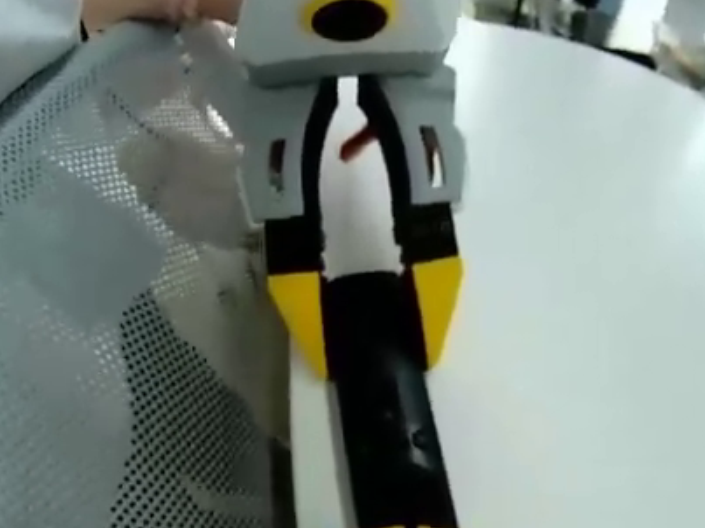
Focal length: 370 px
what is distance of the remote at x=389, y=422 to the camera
about 129mm

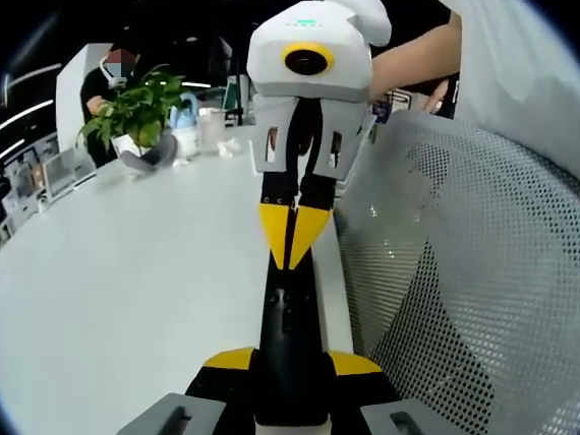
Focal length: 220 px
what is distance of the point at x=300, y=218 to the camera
about 142mm

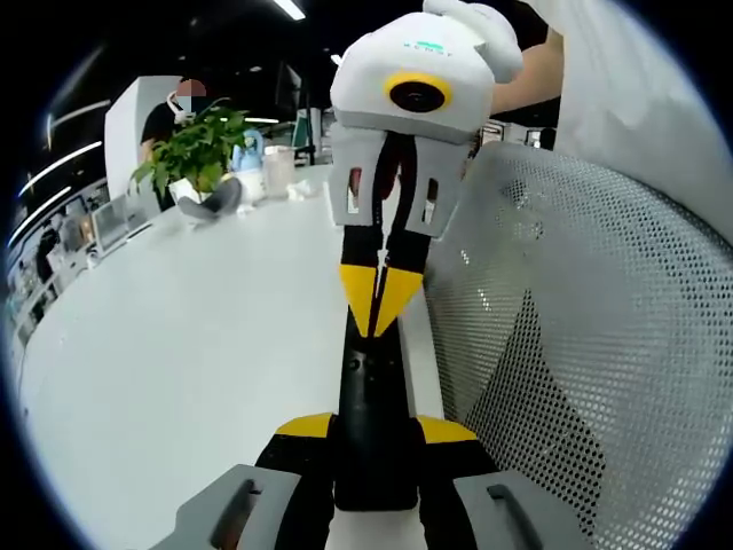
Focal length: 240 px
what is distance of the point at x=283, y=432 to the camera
about 84mm

